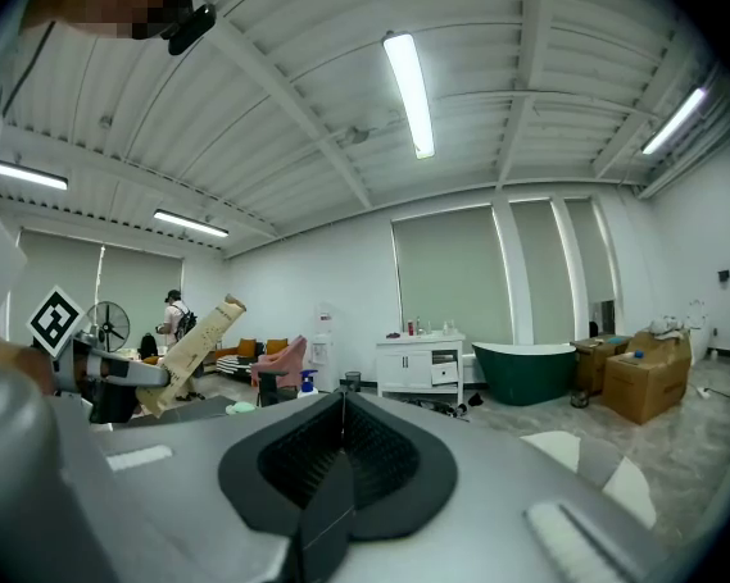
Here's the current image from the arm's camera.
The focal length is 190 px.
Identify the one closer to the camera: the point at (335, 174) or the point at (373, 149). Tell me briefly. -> The point at (373, 149) is the nearer one.
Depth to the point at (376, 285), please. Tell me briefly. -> 2.99 m from the camera.
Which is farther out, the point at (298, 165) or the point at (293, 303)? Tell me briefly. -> The point at (293, 303), I'd say.
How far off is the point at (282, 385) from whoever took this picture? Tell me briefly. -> About 2.05 m.
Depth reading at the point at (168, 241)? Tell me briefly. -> 2.86 m from the camera.
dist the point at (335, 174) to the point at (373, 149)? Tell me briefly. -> 0.63 m
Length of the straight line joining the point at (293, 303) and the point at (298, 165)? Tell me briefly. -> Looks like 2.29 m.
